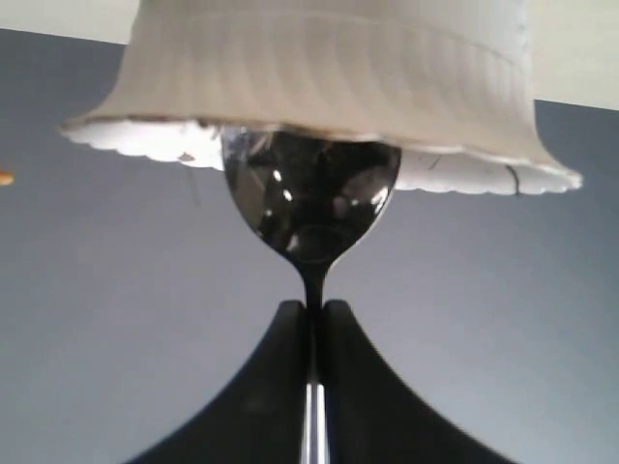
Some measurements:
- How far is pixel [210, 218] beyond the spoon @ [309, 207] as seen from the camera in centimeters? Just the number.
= 52.2
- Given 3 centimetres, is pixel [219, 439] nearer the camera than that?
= Nope
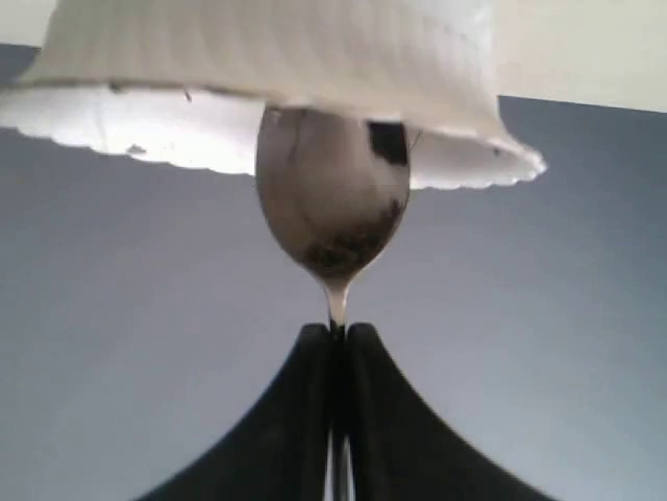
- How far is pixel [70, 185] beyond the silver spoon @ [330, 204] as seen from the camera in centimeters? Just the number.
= 52.0
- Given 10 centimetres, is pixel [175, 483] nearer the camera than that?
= Yep
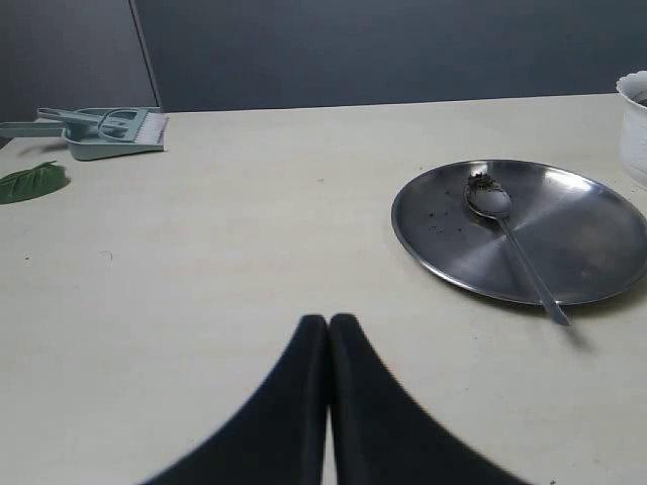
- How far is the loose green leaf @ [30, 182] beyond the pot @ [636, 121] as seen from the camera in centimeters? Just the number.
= 9.5
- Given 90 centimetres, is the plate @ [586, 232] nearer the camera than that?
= Yep
